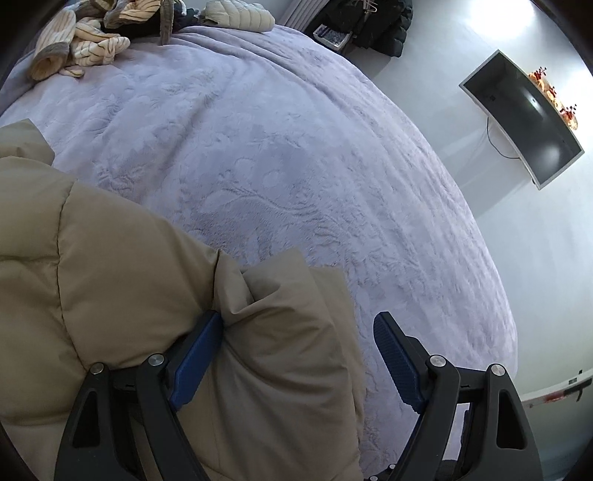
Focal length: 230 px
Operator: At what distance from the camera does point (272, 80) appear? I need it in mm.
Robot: 404 mm
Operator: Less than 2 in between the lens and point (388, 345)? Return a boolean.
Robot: false
